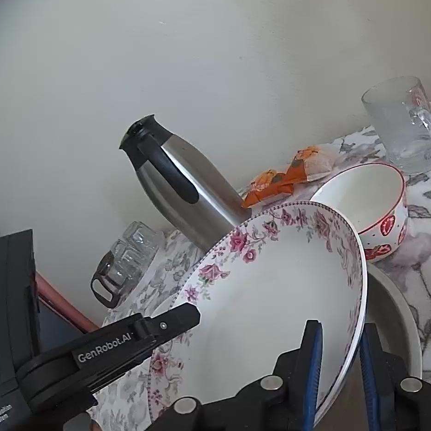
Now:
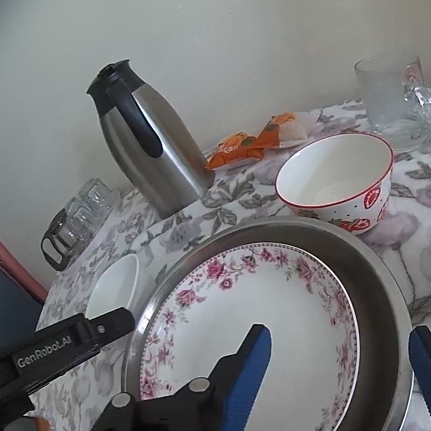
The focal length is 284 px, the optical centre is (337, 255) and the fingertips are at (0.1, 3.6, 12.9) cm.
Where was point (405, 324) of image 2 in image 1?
[414, 339]
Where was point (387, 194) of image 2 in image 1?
[404, 219]
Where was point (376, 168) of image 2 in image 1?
[389, 197]
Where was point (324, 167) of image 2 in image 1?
[344, 201]
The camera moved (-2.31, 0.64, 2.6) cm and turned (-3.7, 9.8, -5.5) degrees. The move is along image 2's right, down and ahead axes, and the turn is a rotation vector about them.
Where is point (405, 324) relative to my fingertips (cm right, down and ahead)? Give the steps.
In image 1: (414, 339)
Lens distortion: small
With the camera's turn undone = (414, 339) rotated by (3.7, -9.8, 5.5) degrees = (356, 322)
Shift in x = 356 − 405 = -49 px
Pixels from centre = 356 − 337 = 19 px
Depth = (focal length × move right − pixels from centre × move ahead) ÷ shift = (284 × (-2.31) − 19 × 2.6) ÷ (-49) = (-656.04 − 49.4) ÷ (-49) = -705.44 ÷ (-49) = 14.4 cm
Right of the camera ≈ 3.6 cm
Down from the camera ≈ 3.7 cm
From the fingertips = (right, down, depth) − fingertips = (3.6, 3.7, 14.4) − (0.1, 3.6, 12.9) = (3.5, 0.1, 1.5) cm
Between the fingers? maybe
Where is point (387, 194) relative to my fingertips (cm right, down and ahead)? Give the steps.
In image 1: (404, 219)
Lens distortion: small
With the camera's turn undone = (404, 219) rotated by (3.7, -9.8, 5.5) degrees = (359, 206)
Shift in x = 359 − 387 = -28 px
Pixels from centre = 359 − 337 = 22 px
Depth = (focal length × move right − pixels from centre × move ahead) ÷ shift = (284 × (-2.31) − 22 × 2.6) ÷ (-28) = (-656.04 − 57.2) ÷ (-28) = -713.24 ÷ (-28) = 25.5 cm
Right of the camera ≈ 4.6 cm
Down from the camera ≈ -5.6 cm
From the fingertips = (right, down, depth) − fingertips = (4.6, -5.6, 25.5) − (0.1, 3.6, 12.9) = (4.5, -9.2, 12.6) cm
Between the fingers? no
